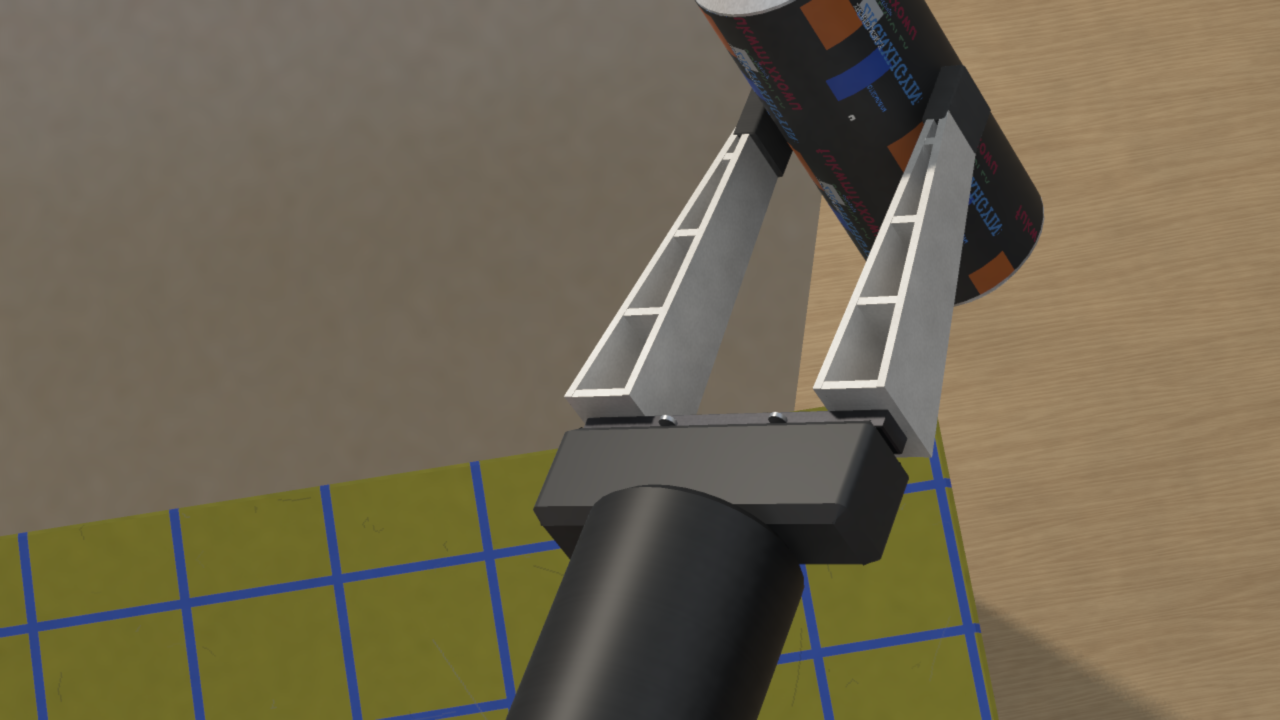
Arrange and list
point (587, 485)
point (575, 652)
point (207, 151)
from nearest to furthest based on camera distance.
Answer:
1. point (575, 652)
2. point (587, 485)
3. point (207, 151)

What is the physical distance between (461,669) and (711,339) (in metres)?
0.304

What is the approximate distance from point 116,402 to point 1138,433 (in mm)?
677

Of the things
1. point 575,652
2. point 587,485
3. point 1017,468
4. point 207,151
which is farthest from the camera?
point 1017,468

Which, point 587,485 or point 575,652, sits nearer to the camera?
point 575,652

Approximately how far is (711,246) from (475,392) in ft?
2.782

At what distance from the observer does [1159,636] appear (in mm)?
2090

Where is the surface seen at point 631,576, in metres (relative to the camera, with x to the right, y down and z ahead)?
(-0.002, 0.054, 0.879)

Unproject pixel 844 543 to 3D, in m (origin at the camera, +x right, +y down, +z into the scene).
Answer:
(0.051, 0.046, 0.892)

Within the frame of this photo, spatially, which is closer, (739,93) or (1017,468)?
(739,93)

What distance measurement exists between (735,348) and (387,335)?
20.0cm

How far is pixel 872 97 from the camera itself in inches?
37.96

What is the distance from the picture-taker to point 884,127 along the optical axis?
0.972 m

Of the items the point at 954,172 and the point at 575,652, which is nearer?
the point at 575,652

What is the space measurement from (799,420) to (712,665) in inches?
3.15

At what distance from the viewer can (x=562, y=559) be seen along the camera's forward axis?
126.0cm

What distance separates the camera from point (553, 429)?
1898 millimetres

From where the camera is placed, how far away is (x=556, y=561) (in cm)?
126.0

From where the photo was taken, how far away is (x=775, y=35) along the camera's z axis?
3.106 feet

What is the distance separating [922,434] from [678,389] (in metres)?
0.079

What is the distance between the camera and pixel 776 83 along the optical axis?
3.160 ft

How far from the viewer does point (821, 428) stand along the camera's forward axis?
2.967 ft

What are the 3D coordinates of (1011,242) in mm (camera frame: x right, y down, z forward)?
(106, -33, 1013)
